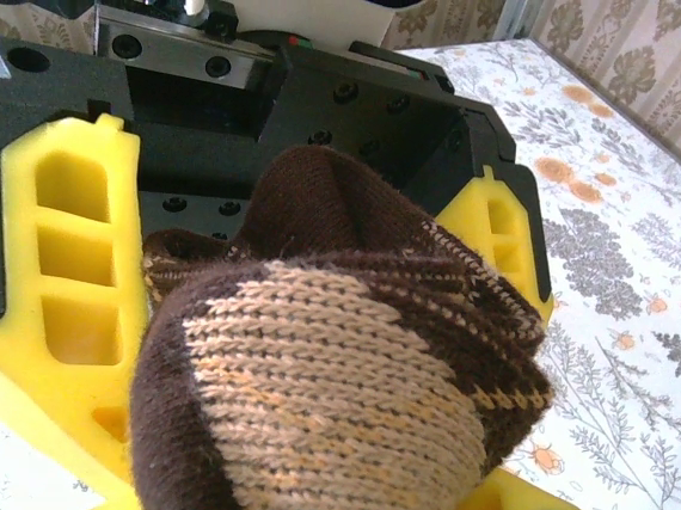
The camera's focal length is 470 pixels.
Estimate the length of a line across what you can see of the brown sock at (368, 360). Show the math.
True size: about 4.7 cm
Edges: (139, 360), (532, 360)
Size in the image = 532 - 139 = 393 px
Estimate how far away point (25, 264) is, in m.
0.07
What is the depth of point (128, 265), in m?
0.07
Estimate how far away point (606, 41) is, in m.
0.62
